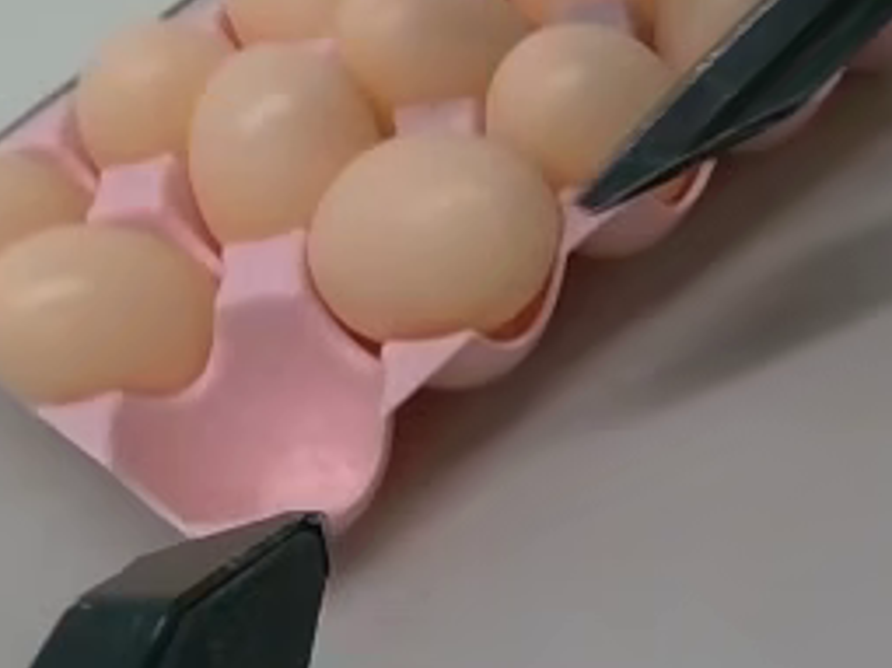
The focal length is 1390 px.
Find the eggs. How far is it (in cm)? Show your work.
Position in the image: (435, 236)
Edges: (305, 249), (562, 221)
Size in pixels = sqrt((562 - 305)**2 + (249 - 221)**2) = 259 px
True size ~ 5.1 cm
Depth = focal length * true size / size in pixels = 1390 * 5.1 / 259 = 27.4 cm
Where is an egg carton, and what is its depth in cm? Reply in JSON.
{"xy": [253, 445], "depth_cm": 25.8}
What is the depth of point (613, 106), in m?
0.278
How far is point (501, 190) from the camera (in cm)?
26.3
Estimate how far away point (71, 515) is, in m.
0.270
